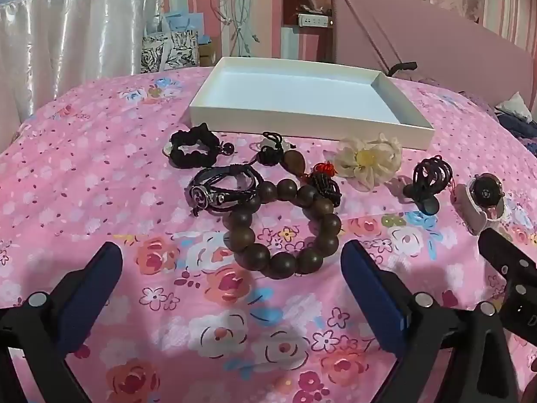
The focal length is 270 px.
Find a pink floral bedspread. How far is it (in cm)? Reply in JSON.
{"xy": [202, 355], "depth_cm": 13.0}
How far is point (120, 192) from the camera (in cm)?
24.4
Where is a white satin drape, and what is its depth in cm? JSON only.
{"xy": [70, 35], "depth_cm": 46.8}
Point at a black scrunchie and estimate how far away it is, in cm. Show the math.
Position in the image: (200, 134)
Endpoints: (169, 156), (219, 140)
Size in the image = √((219 - 169)² + (156 - 140)²) = 52 px
Real size ≈ 5.9 cm
Depth = focal length × real size / size in the image = 270 × 5.9 / 52 = 30.6 cm
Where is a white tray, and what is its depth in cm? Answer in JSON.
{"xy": [252, 96], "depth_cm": 41.7}
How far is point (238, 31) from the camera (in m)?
1.144
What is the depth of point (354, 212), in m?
0.217
